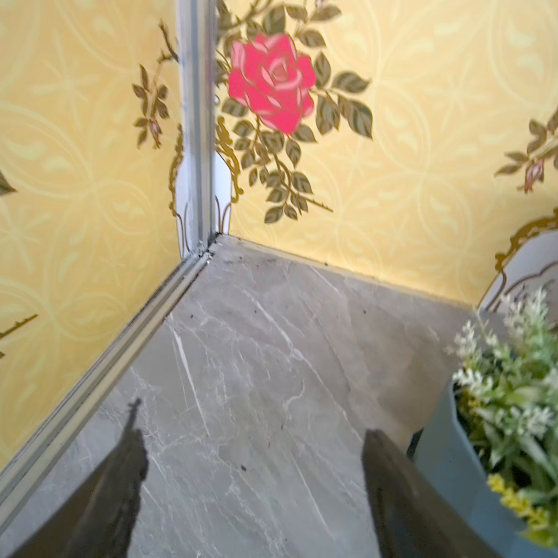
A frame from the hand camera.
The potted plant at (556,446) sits 16 cm from the gripper's fingertips.
